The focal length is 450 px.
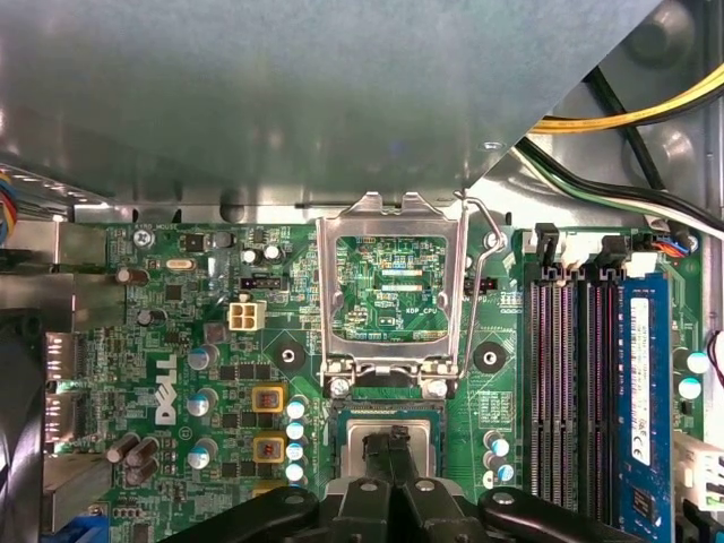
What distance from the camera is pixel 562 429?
162mm

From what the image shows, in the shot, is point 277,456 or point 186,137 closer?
point 186,137

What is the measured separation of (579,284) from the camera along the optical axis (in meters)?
0.166

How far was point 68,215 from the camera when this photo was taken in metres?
0.175

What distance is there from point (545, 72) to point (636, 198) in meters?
0.123

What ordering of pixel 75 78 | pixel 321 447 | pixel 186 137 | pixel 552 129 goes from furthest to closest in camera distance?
pixel 321 447 > pixel 552 129 > pixel 186 137 > pixel 75 78

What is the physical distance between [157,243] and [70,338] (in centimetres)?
4.7

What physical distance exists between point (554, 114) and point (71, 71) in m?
0.169

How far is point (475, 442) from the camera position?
167 mm

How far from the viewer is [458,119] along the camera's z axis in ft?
0.282

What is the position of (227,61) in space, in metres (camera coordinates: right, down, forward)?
(-0.020, -0.032, 0.065)

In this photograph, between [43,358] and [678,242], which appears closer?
[43,358]

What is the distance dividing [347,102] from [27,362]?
4.09 inches

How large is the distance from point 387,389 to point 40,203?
143 mm

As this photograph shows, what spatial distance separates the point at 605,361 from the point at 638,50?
128 mm

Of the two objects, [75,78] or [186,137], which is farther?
[186,137]

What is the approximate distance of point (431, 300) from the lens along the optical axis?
0.552 feet

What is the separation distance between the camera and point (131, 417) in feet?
0.552

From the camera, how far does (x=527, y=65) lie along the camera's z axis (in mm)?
65

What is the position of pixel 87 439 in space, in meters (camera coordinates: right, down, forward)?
(-0.104, 0.062, 0.168)

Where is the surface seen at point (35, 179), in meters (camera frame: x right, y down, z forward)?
(-0.099, -0.030, 0.135)

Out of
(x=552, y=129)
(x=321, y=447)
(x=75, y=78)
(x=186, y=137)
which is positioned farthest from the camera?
(x=321, y=447)

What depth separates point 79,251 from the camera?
154mm
